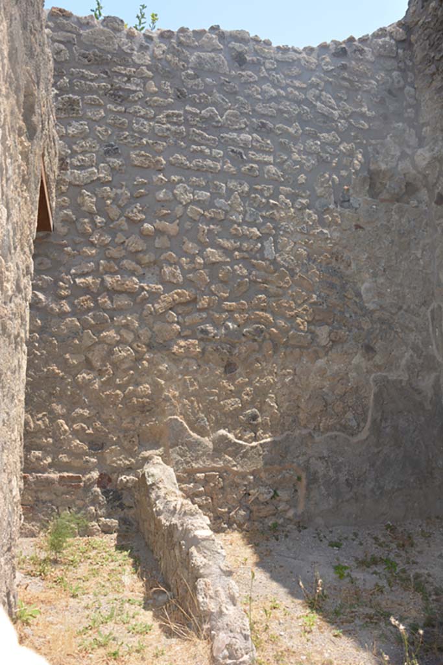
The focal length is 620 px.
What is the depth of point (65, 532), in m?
4.441
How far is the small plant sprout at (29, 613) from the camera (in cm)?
322.7
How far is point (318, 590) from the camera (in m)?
3.924
